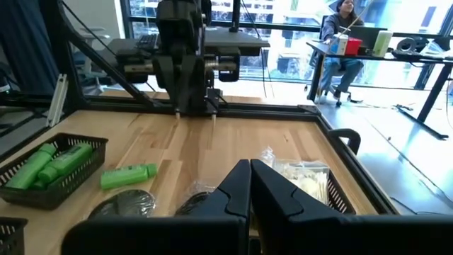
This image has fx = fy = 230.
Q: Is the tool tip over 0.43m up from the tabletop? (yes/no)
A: No.
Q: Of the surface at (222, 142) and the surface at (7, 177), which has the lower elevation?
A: The surface at (222, 142).
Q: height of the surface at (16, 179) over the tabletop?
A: 0.047m.
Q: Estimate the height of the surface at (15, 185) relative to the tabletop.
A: 0.044m.
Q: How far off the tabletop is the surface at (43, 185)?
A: 0.031m.
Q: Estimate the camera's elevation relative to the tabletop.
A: 0.314m.
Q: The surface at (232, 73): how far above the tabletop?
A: 0.207m.
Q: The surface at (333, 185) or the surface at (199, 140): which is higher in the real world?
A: The surface at (333, 185).
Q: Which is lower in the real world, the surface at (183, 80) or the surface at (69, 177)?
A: The surface at (69, 177).
